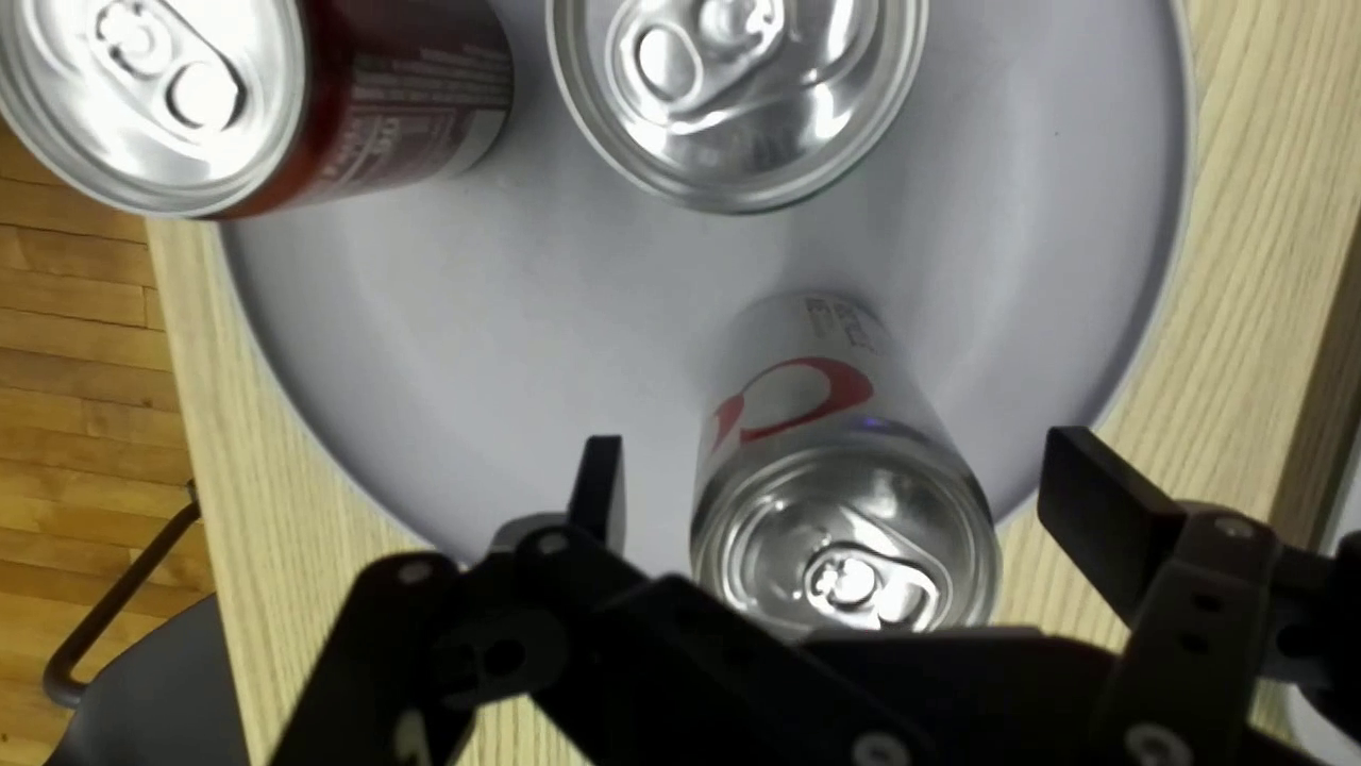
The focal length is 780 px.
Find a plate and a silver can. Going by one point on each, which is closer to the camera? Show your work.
Plate: pixel (489, 306), depth ≈ 23.6 cm
Silver can: pixel (735, 97), depth ≈ 11.4 cm
Compare the depths: 11.4 < 23.6
Answer: silver can
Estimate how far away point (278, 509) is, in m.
0.270
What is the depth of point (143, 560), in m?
0.907
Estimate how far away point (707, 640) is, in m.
0.085
